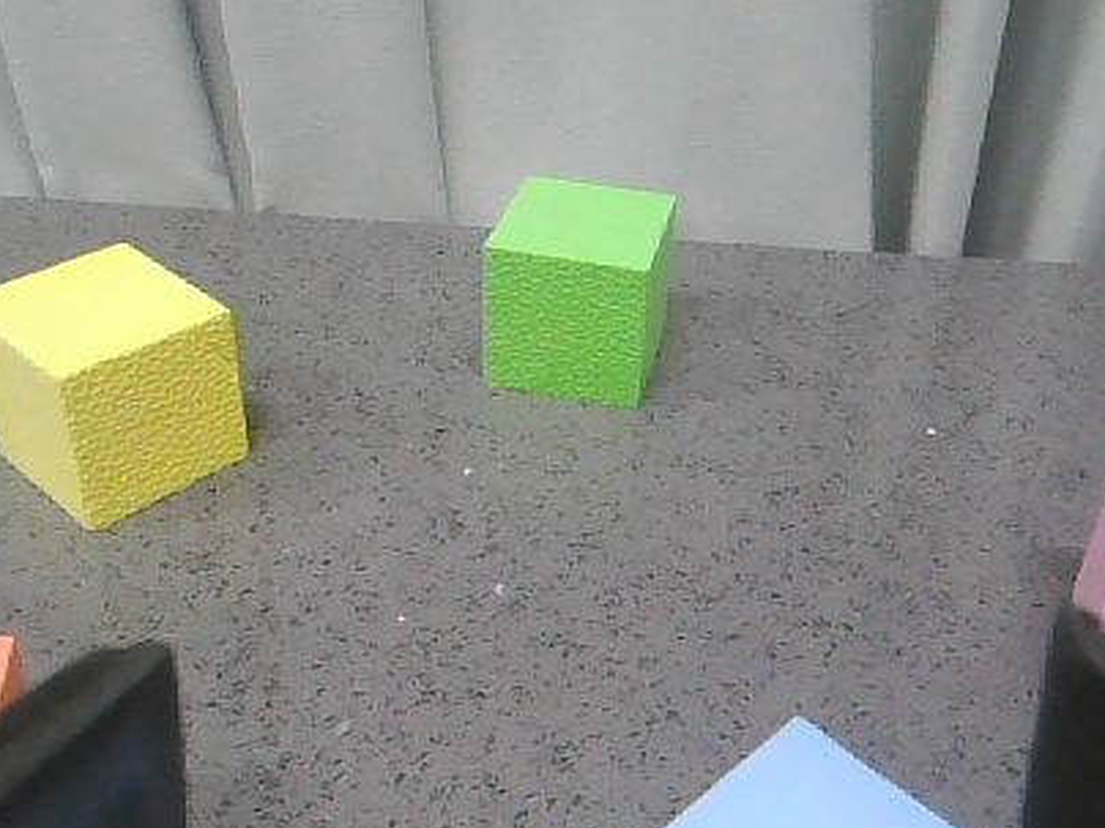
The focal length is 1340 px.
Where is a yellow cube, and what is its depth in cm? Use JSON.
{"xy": [105, 381], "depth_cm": 40.9}
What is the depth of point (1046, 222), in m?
0.631
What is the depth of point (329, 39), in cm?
55.9
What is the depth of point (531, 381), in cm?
50.7
